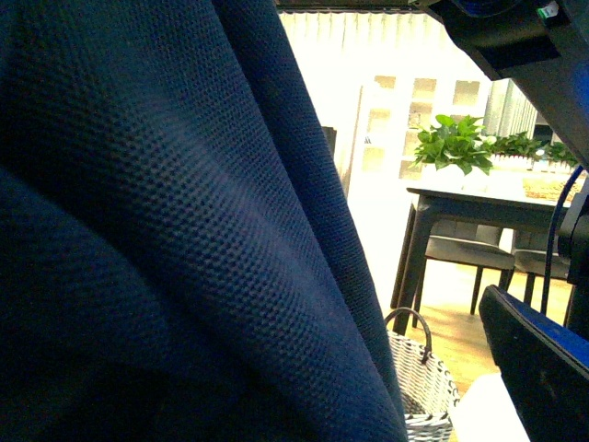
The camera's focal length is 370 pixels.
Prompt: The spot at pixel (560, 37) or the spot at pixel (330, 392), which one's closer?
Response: the spot at pixel (330, 392)

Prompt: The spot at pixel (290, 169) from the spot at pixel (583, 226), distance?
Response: 0.369 m

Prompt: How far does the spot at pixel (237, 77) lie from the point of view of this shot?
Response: 0.069 m

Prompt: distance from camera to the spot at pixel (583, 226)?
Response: 0.335 m

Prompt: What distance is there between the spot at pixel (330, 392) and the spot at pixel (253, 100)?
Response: 0.055 m

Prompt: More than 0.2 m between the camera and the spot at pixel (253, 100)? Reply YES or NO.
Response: NO

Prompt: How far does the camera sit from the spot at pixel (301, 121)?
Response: 0.081 m

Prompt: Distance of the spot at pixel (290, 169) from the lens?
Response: 0.081 m

